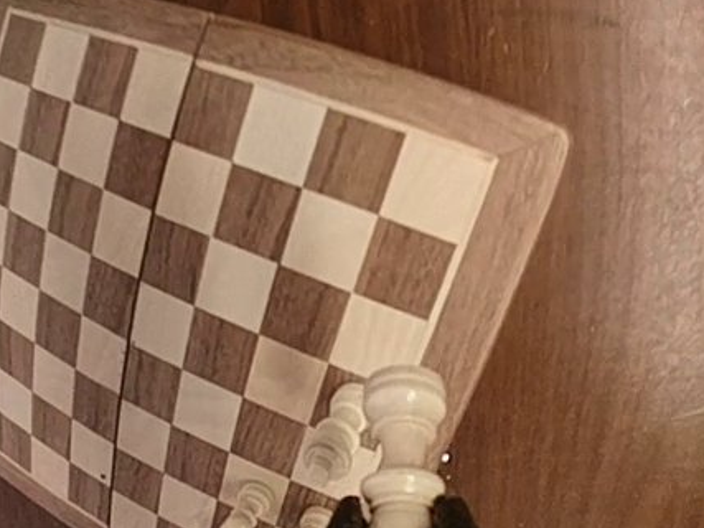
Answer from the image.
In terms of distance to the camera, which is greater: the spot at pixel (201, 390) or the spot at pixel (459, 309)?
The spot at pixel (201, 390)
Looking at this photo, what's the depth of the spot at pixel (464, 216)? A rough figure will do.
0.19 meters
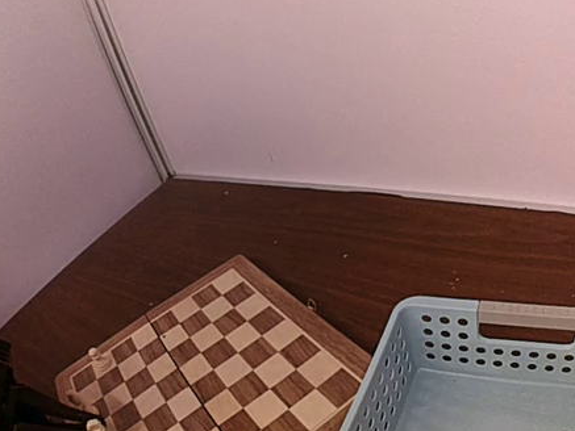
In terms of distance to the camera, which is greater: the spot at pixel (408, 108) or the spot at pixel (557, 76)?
The spot at pixel (408, 108)
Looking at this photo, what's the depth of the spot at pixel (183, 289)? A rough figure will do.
0.58 meters
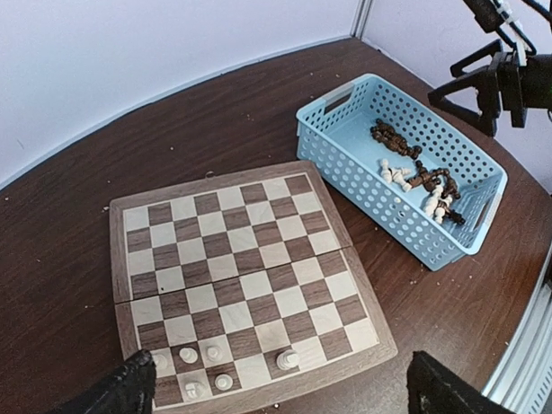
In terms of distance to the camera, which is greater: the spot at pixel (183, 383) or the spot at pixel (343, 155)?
The spot at pixel (343, 155)
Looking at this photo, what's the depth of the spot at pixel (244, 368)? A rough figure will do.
0.27 meters
